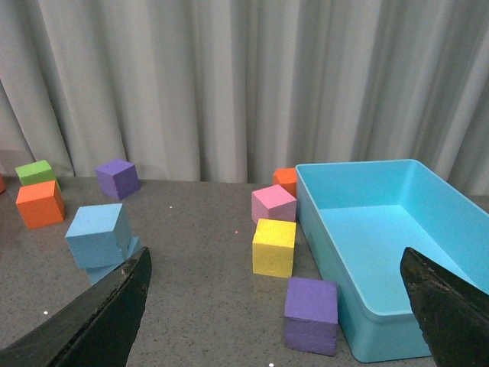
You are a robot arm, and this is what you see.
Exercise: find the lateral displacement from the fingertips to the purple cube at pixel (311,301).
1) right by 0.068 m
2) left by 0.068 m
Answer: 1
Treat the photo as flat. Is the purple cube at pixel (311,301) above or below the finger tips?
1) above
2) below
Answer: 2
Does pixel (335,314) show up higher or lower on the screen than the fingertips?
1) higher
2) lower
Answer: 2
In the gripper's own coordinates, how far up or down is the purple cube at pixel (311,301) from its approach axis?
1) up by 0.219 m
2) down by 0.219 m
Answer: 2
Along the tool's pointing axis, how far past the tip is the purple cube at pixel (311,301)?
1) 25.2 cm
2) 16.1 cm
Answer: 2
